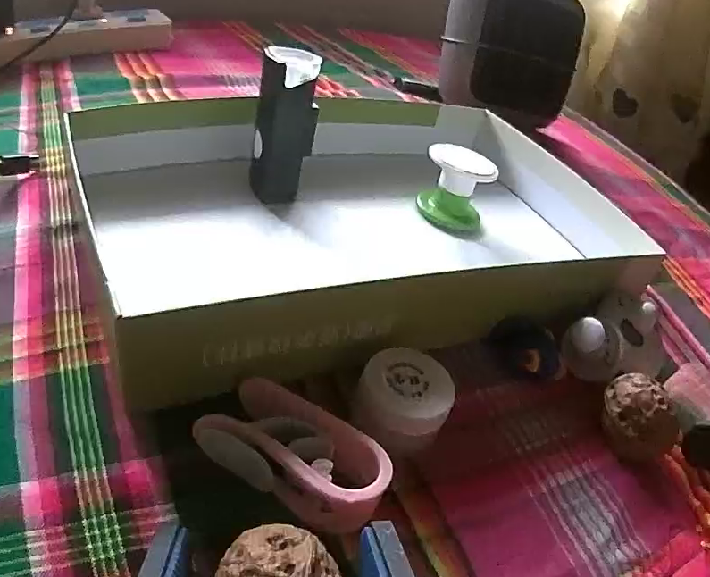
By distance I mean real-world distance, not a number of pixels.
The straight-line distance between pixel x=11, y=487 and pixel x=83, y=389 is 0.038 m.
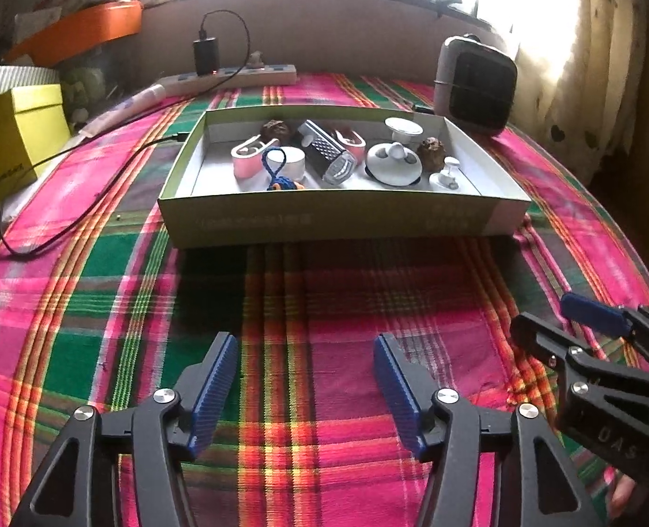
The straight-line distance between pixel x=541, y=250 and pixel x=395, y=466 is 0.201 m.
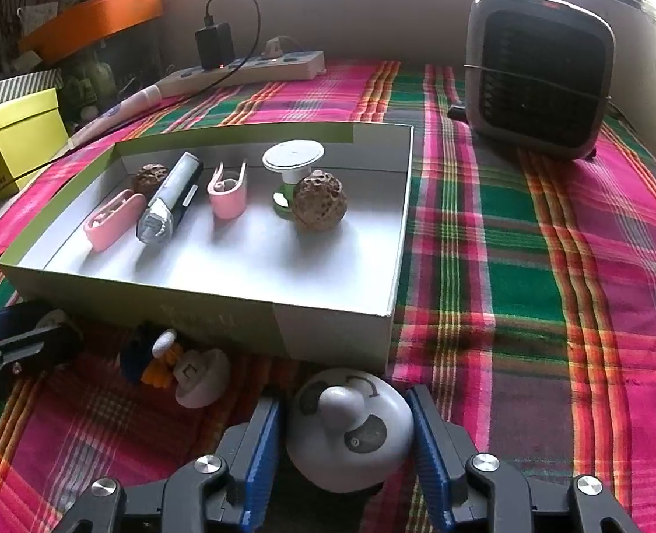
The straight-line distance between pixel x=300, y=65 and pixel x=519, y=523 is 0.479 m.
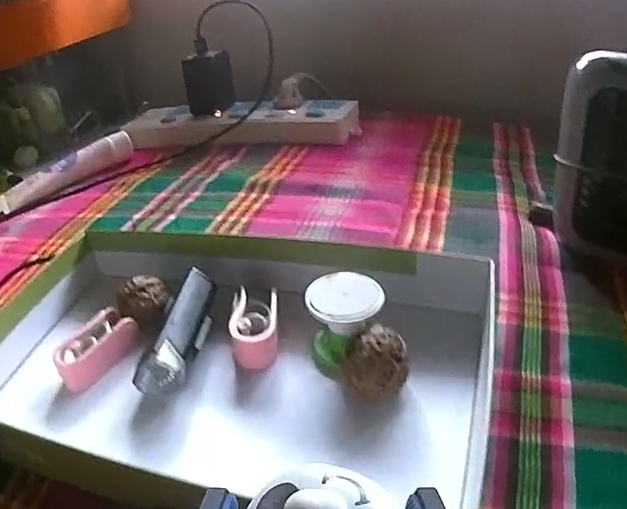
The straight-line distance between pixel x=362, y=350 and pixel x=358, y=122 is 0.371 m.
